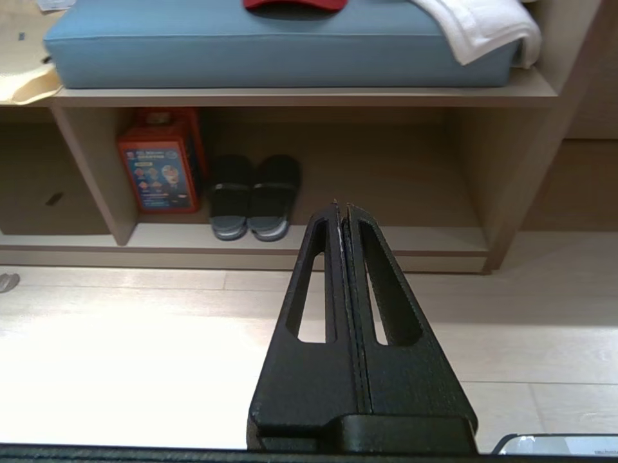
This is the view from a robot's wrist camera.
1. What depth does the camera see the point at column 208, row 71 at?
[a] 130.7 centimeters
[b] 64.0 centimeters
b
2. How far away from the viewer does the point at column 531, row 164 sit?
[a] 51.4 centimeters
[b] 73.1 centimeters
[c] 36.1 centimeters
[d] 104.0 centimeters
b
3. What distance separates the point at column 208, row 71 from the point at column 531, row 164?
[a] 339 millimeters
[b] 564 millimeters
b
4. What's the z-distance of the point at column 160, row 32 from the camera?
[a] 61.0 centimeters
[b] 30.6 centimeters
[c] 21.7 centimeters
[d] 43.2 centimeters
a
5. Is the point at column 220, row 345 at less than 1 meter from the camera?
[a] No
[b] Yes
b
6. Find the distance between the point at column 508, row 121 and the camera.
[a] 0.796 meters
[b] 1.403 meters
a
